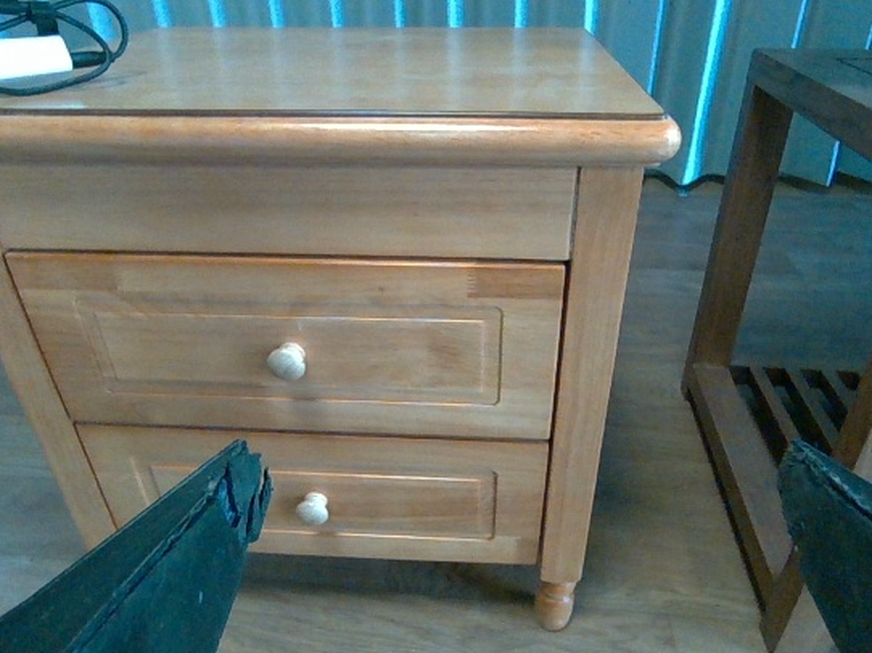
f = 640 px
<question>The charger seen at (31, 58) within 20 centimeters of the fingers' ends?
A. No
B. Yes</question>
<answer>A</answer>
